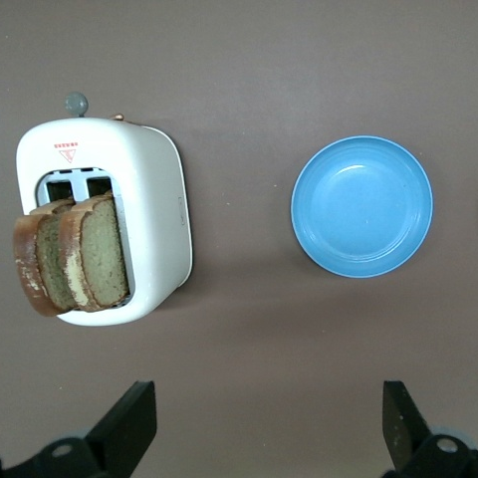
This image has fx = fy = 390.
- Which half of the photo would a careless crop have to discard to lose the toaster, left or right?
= left
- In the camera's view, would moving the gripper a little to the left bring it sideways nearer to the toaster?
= yes
